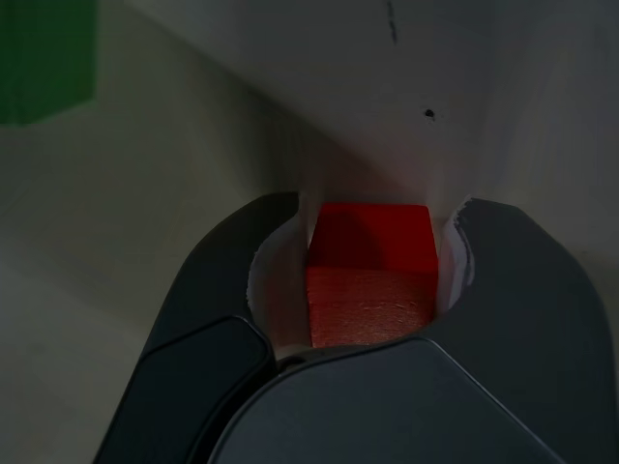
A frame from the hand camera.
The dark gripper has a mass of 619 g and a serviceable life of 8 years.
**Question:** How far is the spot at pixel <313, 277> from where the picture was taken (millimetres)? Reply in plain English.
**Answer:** Close to 117 mm.

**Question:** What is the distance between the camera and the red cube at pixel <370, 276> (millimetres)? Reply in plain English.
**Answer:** 114 mm, roughly.

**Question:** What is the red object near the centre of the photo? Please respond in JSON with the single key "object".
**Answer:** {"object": "block"}

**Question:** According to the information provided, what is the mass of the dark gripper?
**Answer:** The mass of the dark gripper is 619 g.

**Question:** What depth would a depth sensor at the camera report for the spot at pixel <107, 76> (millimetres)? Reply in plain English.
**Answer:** The depth is 138 mm.

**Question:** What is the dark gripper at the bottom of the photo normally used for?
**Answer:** It is normally used for grasping and holding objects.

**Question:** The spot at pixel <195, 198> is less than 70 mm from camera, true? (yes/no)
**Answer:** No

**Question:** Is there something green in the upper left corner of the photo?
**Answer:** Yes, there is something green in the upper left corner.

